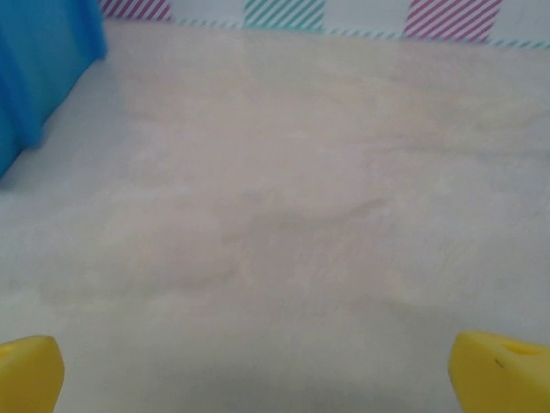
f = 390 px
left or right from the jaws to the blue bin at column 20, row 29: Left
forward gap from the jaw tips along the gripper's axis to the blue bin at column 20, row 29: 0.195 m
